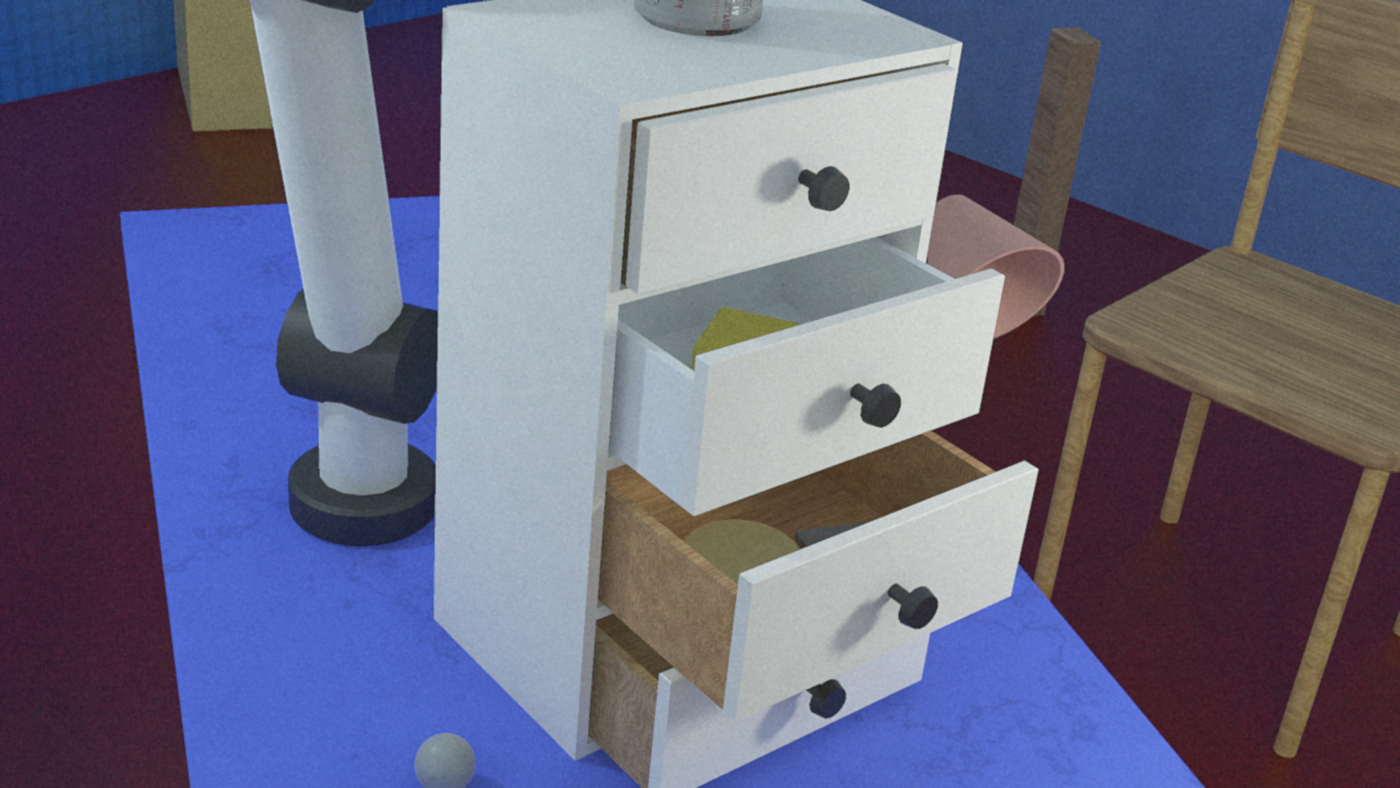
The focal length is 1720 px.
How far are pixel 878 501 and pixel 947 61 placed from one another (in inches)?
12.73

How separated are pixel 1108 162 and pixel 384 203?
274.6 cm

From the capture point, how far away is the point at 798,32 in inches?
42.96

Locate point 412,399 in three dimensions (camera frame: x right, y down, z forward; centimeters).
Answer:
(-22.3, 0.4, 133.8)

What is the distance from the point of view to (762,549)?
1.129 metres

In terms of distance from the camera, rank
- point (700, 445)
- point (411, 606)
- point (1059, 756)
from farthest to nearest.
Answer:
point (411, 606), point (1059, 756), point (700, 445)

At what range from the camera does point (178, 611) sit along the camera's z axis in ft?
4.198

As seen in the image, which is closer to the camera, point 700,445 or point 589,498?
point 700,445

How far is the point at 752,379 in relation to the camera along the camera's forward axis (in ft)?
3.255

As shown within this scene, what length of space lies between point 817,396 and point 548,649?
0.907 feet

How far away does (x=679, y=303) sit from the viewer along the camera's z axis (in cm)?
120.3

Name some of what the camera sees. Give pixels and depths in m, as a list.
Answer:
- ball [445,762]: 1.114 m

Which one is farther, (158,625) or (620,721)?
(158,625)

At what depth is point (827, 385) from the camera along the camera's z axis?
3.406ft

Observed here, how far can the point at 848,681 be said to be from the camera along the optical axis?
1.207 m

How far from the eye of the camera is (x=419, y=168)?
11.930 feet

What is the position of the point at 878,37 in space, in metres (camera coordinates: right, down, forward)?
(0.114, -0.227, 1.097)

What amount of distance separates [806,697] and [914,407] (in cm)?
22.4
